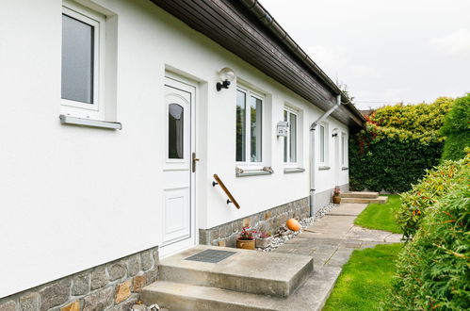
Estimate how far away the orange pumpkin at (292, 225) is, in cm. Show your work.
Opposite edges: (285, 225), (301, 225)
Physical size ≈ 31.7 cm
Size in pixels = 301 − 285 = 16 px
Focal length ≈ 370 px
Depth = focal length × physical size / size in pixels = 370 × 31.7 / 16 = 733.1 cm
